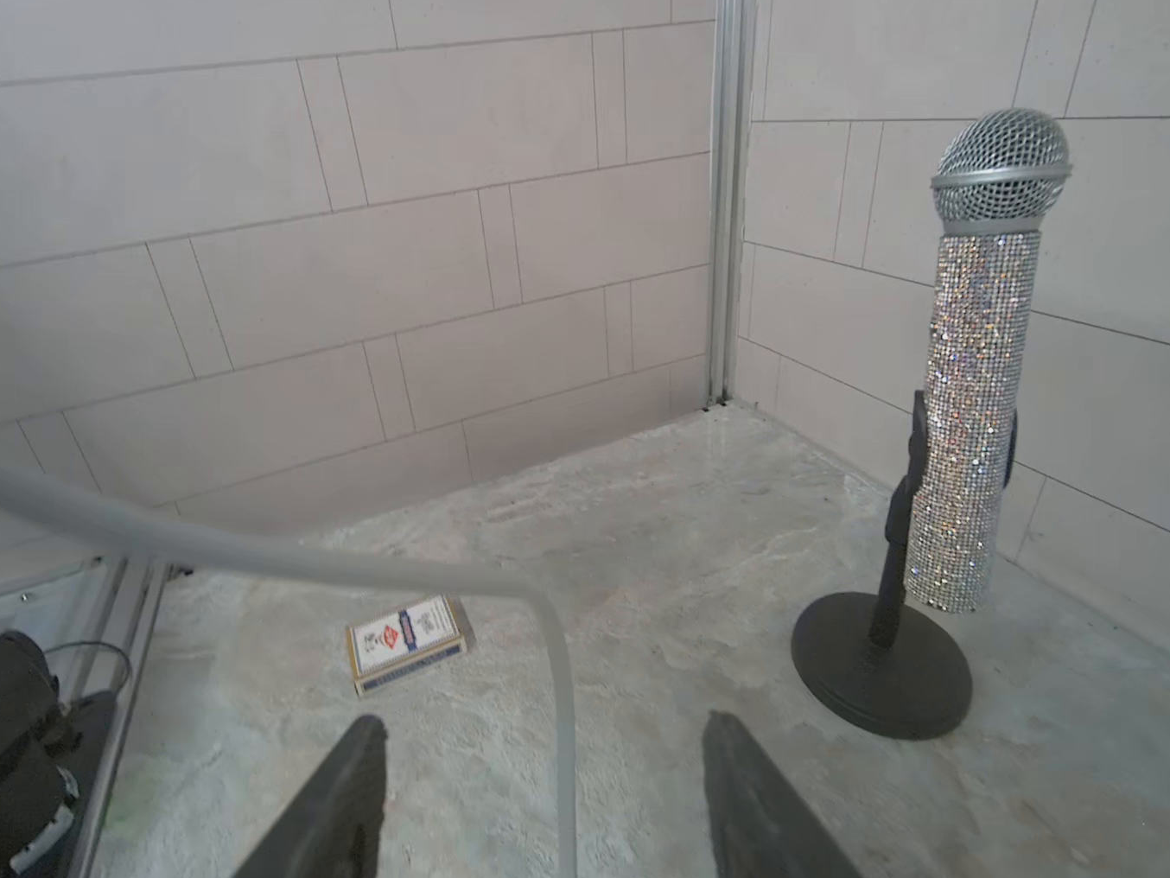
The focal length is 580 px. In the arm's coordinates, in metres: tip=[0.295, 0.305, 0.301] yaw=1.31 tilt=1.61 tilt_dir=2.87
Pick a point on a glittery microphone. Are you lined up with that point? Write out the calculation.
Glittery microphone: pixel (976, 415)
Where the gripper would land if it went straight down: below the image
Offset right in the image ≈ 0.205 m
Offset up in the image ≈ 0.190 m
Image right, in the arm's axes = (cos(yaw), sin(yaw)) = (cos(1.31), sin(1.31)) = (0.258, 0.966)
Image up, in the arm's axes = (-sin(yaw), cos(yaw)) = (-0.966, 0.258)
Move = offset right × image right + offset up × image up = 0.205 × (0.258, 0.966) + 0.190 × (-0.966, 0.258) = (-0.131, 0.247) m
New position = tip + move = (0.295, 0.305) + (-0.131, 0.247) = (0.164, 0.552) m
Distance to move = √((-0.131)² + 0.247²) = 0.280 m
Lined up (within 0.02 m)? 0.280 ≥ 0.02, so no
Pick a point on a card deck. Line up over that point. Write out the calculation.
Card deck: pixel (406, 643)
Where the gripper would land if it went straight down: below the image
Offset right in the image ≈ -0.140 m
Offset up in the image ≈ 0.295 m
Image right, in the arm's axes = (cos(yaw), sin(yaw)) = (cos(1.31), sin(1.31)) = (0.258, 0.966)
Image up, in the arm's axes = (-sin(yaw), cos(yaw)) = (-0.966, 0.258)
Move = offset right × image right + offset up × image up = -0.140 × (0.258, 0.966) + 0.295 × (-0.966, 0.258) = (-0.321, -0.059) m
New position = tip + move = (0.295, 0.305) + (-0.321, -0.059) = (-0.026, 0.246) m
Distance to move = √((-0.321)² + (-0.059)²) = 0.326 m
Lined up before moving (within 0.02 m)? 0.326 ≥ 0.02, so no
